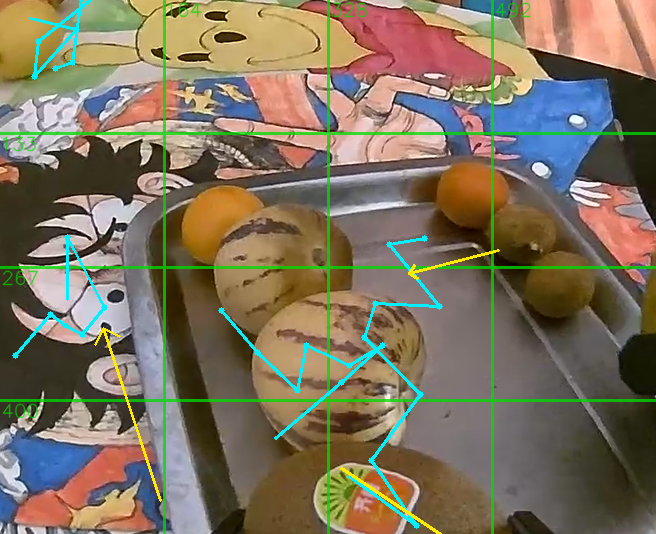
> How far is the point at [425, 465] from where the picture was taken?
approximately 5 inches
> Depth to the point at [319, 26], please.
approximately 18 inches
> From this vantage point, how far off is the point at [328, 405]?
approximately 6 inches
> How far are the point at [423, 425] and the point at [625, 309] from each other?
approximately 4 inches
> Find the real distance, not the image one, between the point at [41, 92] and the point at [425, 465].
approximately 14 inches
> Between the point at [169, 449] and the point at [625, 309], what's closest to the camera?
the point at [169, 449]
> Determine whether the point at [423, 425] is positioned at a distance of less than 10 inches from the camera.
yes
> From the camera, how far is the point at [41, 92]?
approximately 14 inches
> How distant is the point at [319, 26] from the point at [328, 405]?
approximately 15 inches
